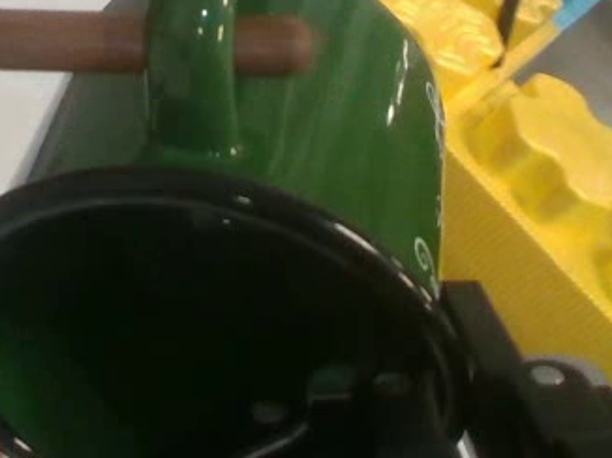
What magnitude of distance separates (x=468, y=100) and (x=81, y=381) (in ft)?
2.611

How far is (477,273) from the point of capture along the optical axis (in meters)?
0.945

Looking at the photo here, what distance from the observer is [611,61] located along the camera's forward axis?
2.500 meters

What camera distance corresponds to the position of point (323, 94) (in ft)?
0.560

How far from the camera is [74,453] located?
20.1cm

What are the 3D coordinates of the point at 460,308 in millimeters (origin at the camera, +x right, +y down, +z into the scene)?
(23, 12, 170)

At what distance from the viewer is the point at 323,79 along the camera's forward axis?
173 mm

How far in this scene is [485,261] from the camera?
0.937 metres

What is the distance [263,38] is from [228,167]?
0.075ft

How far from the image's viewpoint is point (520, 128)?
0.898 m

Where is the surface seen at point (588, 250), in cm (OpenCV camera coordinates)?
(22.6, 1.6, 93.8)

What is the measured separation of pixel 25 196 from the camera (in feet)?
0.498

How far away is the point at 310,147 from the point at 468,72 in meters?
0.797

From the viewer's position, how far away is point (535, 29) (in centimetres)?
107.9

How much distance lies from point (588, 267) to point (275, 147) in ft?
2.636

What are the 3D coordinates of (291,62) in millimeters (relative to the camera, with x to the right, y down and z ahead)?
(-2, -24, 165)

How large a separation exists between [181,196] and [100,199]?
0.011 m

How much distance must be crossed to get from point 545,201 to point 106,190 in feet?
2.604
